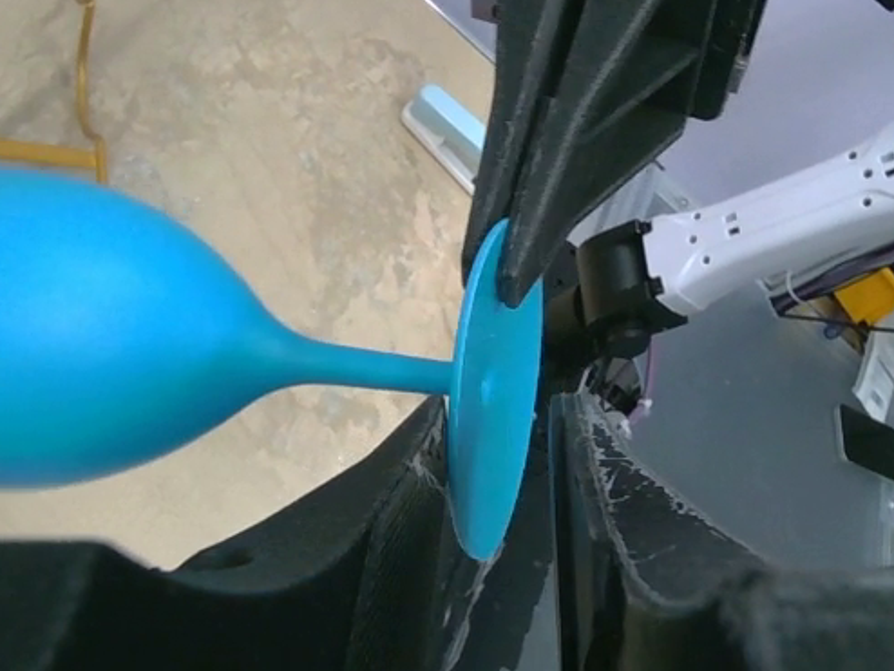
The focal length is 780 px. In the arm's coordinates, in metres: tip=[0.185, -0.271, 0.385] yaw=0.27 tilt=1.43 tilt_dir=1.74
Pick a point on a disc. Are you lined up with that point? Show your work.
Disc: pixel (494, 389)
Going straight down, the gripper lands at: (115, 637)
Offset right in the picture ~ 0.004 m
Offset up in the picture ~ 0.011 m
Picture right, in the arm's axes = (cos(yaw), sin(yaw)) = (cos(0.27), sin(0.27)) = (0.964, 0.267)
Picture up, in the arm's axes = (-sin(yaw), cos(yaw)) = (-0.267, 0.964)
Move = offset right * picture right + offset up * picture up = 0.004 * (0.964, 0.267) + 0.011 * (-0.267, 0.964) = (0.001, 0.012) m
Target = tip + move = (0.185, -0.271) + (0.001, 0.012) = (0.186, -0.259) m
Length of the move = sqrt(0.001**2 + 0.012**2) = 0.012 m
Lined up (within 0.02 m)? 0.012 < 0.02, so yes
